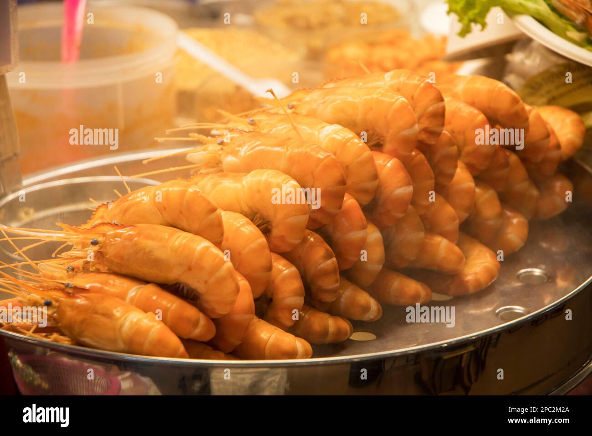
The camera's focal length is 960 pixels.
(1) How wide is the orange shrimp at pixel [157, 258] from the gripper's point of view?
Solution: 3.0 centimetres
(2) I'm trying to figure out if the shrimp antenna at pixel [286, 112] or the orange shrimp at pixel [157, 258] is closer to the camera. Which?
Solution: the orange shrimp
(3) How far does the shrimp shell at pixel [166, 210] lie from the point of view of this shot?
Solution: 54.1 centimetres
